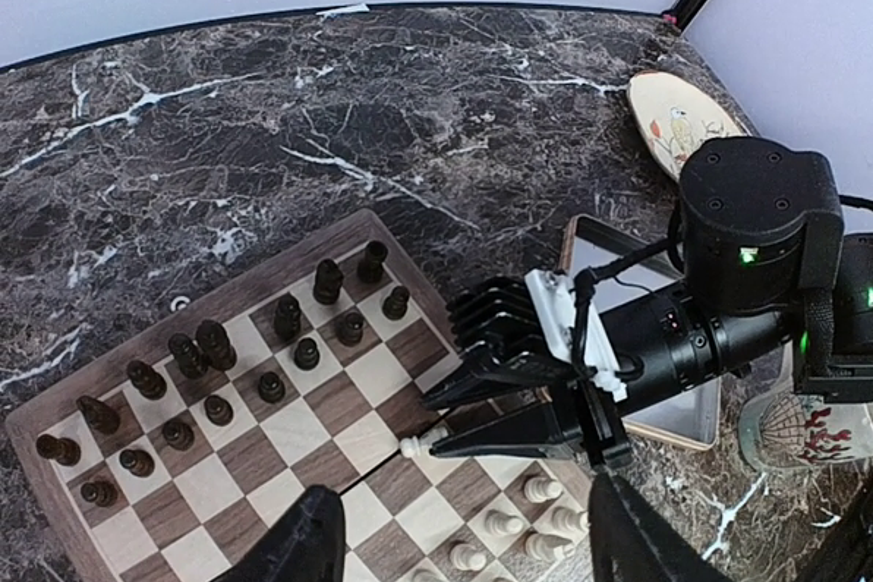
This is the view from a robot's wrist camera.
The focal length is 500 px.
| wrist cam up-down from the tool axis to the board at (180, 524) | 14.1 cm down. |
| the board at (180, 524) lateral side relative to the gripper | Left. |
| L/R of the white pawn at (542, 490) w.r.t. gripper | Right. |
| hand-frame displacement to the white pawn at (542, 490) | 4.9 cm right, 16.1 cm down, 12.6 cm forward. |
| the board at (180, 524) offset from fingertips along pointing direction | 7.0 cm. |
